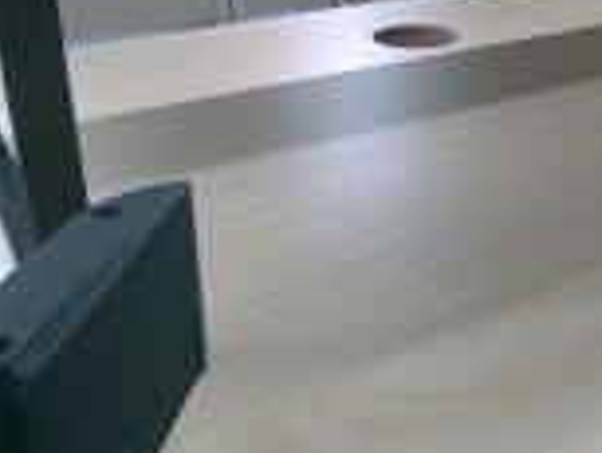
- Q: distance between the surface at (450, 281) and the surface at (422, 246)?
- About 0.8 in.
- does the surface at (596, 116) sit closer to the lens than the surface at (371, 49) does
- Yes.
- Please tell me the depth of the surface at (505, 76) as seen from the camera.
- About 14.6 in.
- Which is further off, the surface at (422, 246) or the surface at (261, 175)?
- The surface at (261, 175).
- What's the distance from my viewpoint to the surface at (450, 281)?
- About 9.0 in.
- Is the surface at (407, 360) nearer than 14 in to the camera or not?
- Yes.
